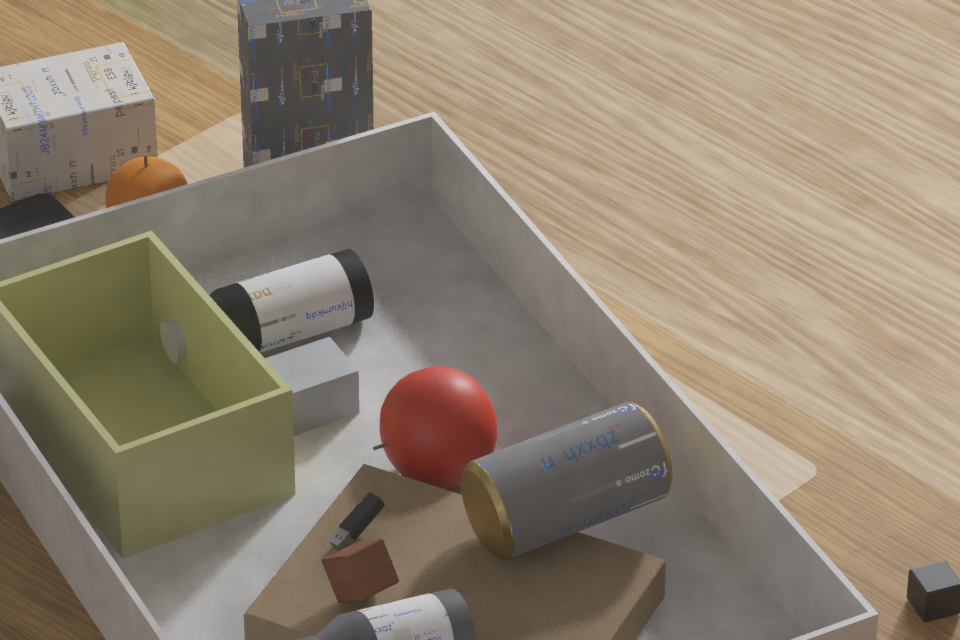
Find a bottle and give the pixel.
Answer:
(289, 303)

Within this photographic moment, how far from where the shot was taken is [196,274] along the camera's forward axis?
2976mm

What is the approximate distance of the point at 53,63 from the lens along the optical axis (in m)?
3.072

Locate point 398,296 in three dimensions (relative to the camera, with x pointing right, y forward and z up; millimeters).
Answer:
(-57, 2956, 16)

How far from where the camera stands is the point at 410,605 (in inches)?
101.39

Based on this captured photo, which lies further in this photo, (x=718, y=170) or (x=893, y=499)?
(x=718, y=170)

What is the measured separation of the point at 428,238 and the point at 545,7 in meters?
1.947

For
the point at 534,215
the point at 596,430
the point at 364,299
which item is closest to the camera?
the point at 596,430

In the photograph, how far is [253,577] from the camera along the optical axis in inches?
107.18

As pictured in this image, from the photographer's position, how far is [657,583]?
2.685 m

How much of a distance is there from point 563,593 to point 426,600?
117 millimetres

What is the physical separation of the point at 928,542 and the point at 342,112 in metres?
0.543

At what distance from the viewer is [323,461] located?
2814 millimetres

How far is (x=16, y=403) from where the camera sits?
9.279ft

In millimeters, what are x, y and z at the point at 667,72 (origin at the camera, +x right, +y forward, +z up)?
(214, 4825, 282)

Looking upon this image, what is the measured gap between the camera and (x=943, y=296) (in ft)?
14.750

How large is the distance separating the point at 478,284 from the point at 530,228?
0.282 feet

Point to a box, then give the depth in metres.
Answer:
(72, 120), 3.024 metres

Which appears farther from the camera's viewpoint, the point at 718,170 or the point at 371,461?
the point at 718,170
